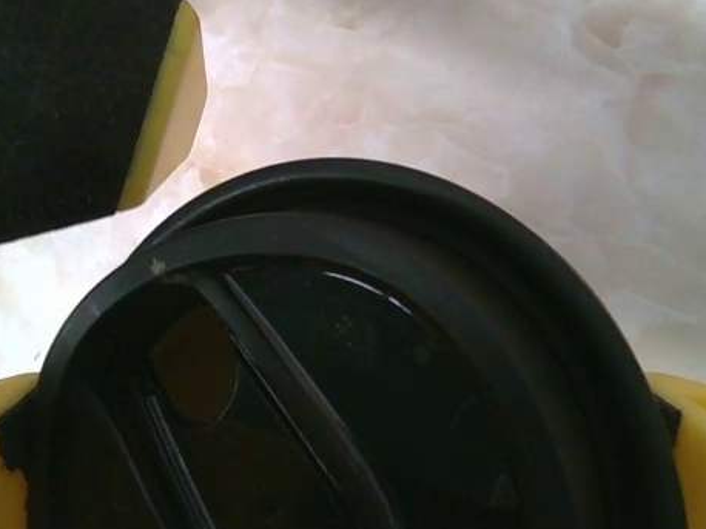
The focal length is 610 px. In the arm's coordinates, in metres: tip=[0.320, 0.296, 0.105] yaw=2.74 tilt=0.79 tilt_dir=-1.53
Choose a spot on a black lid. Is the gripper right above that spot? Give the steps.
Black lid: at (353, 369)
Going straight down, the gripper lands at: (343, 405)
Offset right in the image ≈ 0.010 m
Offset up in the image ≈ 0.007 m
Image right, in the arm's axes = (cos(yaw), sin(yaw)) = (cos(2.74), sin(2.74)) = (-0.920, 0.391)
Image up, in the arm's axes = (-sin(yaw), cos(yaw)) = (-0.391, -0.920)
Move = offset right · image right + offset up · image up = 0.010 · (-0.920, 0.391) + 0.007 · (-0.391, -0.920) = (-0.012, -0.003) m
Target = tip + move = (0.320, 0.296) + (-0.012, -0.003) = (0.308, 0.293) m
Distance to move = √((-0.012)² + (-0.003)²) = 0.012 m
Lined up (within 0.02 m)? 0.012 < 0.02, so yes
